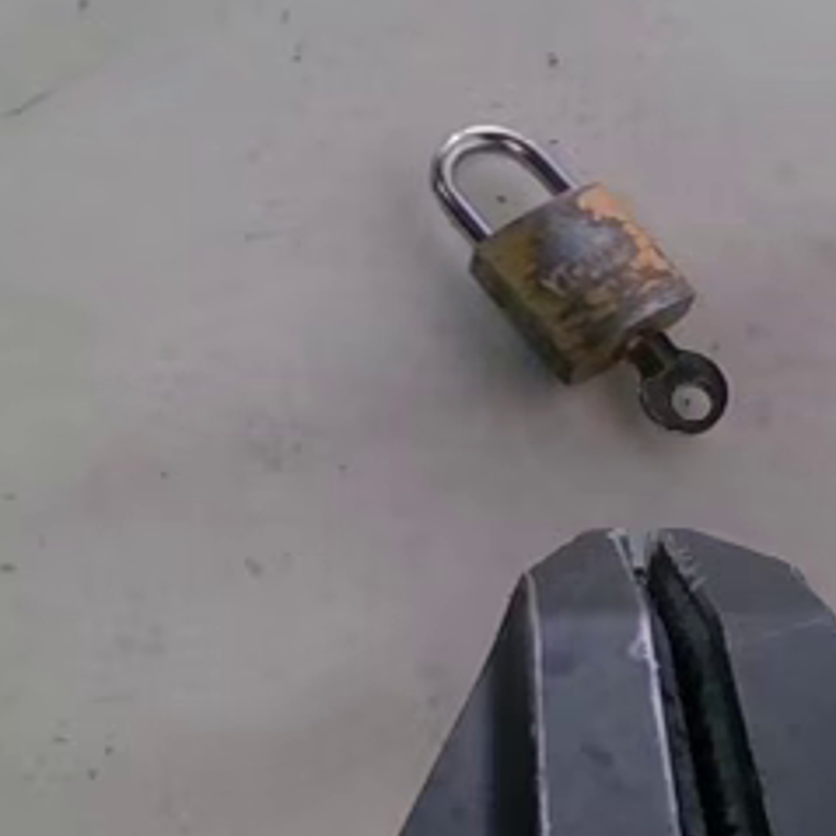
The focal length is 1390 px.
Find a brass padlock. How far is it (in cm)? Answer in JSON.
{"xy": [582, 281], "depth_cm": 19.7}
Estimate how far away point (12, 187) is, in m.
0.20
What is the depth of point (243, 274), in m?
0.20
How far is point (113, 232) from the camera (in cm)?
20.2
